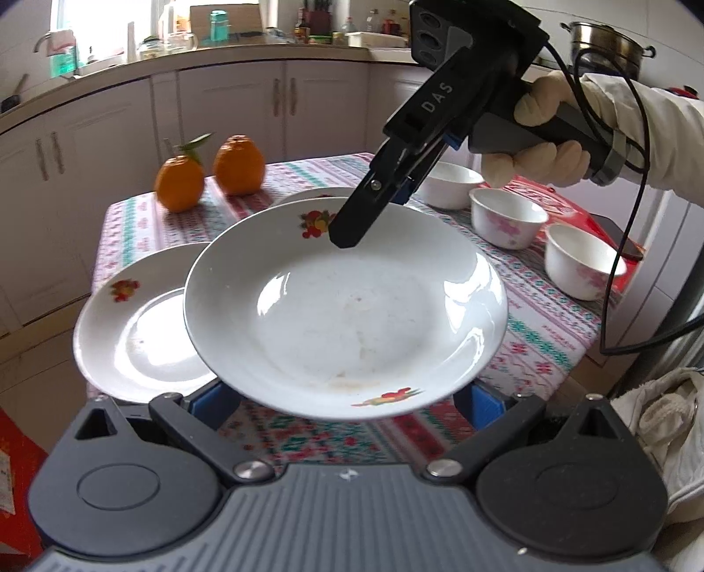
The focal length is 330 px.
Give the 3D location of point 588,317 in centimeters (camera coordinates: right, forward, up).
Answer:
(25.9, 28.7, -2.4)

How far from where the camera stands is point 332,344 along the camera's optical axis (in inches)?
6.91

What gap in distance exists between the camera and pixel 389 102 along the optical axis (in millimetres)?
1114

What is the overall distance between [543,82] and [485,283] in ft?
0.477

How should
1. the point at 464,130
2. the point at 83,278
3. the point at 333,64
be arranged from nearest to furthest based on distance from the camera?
the point at 464,130 → the point at 83,278 → the point at 333,64

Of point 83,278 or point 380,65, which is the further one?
point 380,65

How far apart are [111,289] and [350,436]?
9.49 inches

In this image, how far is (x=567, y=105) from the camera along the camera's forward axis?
0.160 m

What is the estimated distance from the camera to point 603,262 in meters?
0.315

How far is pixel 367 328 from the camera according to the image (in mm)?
183

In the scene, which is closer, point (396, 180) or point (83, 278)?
point (396, 180)

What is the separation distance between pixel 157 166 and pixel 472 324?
1.093 meters

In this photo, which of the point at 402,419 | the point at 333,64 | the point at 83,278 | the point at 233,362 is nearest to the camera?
the point at 233,362

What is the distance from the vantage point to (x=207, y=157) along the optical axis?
98.2 centimetres

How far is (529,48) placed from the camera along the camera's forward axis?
0.136 metres

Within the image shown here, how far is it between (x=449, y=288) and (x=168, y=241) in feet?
1.098

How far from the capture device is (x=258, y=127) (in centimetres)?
102.7

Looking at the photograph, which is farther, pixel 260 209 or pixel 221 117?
pixel 221 117

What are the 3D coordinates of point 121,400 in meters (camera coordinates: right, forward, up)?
(-0.138, 0.157, -0.064)

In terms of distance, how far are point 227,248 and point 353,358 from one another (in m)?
0.102

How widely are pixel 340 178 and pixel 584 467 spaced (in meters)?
0.561

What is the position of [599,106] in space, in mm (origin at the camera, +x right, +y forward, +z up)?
(187, 159, 141)

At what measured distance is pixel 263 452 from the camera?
0.583 feet
